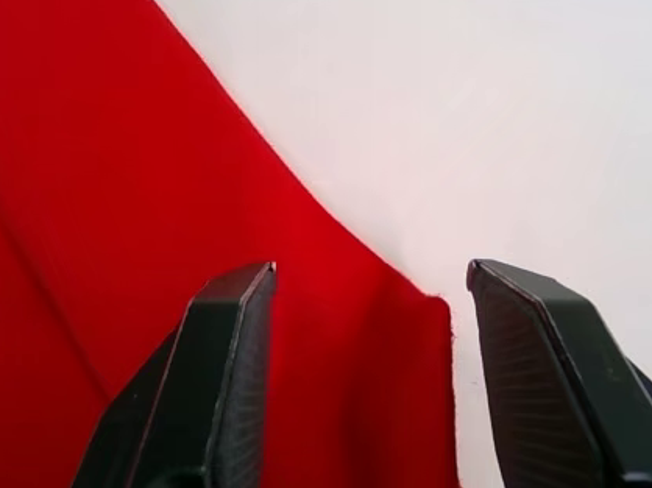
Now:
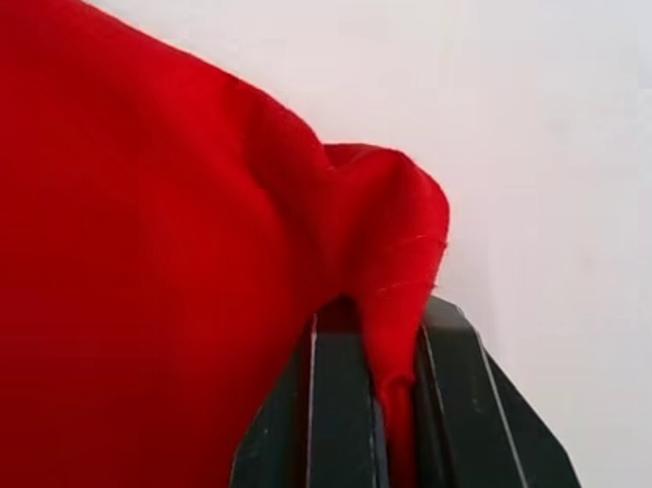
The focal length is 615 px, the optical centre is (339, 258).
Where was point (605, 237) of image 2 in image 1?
out of view
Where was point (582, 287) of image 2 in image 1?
out of view
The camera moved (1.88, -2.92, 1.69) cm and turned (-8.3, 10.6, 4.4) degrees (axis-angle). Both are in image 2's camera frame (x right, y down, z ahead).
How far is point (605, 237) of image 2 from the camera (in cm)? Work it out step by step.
Match in image 1: out of view, so can't triangulate
Depth: about 13.7 cm
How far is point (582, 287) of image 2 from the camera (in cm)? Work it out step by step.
Match in image 1: out of view, so can't triangulate
Depth: about 12.8 cm
